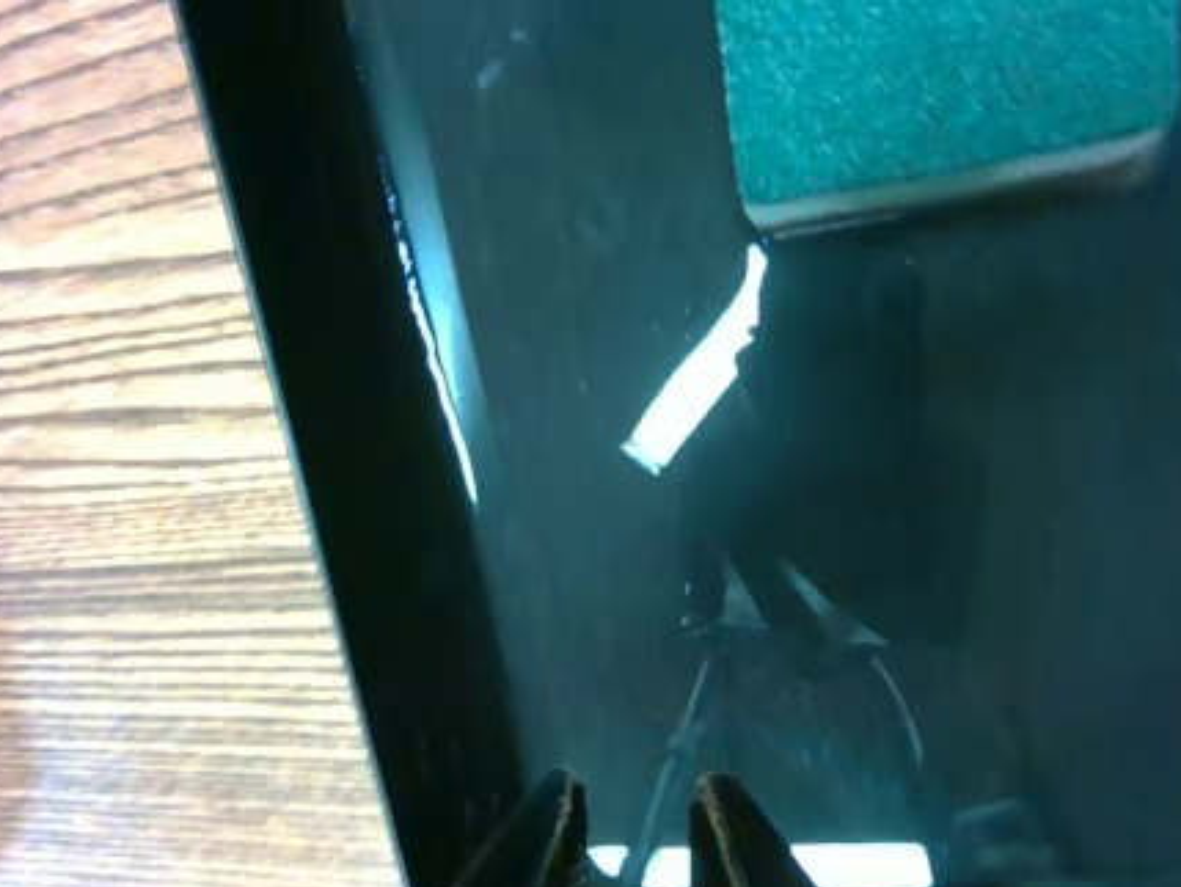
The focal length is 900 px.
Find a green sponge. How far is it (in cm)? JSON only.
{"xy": [907, 100], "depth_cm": 11.6}
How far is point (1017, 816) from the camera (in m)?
0.164
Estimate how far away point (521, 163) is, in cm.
15.9
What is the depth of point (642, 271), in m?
0.158
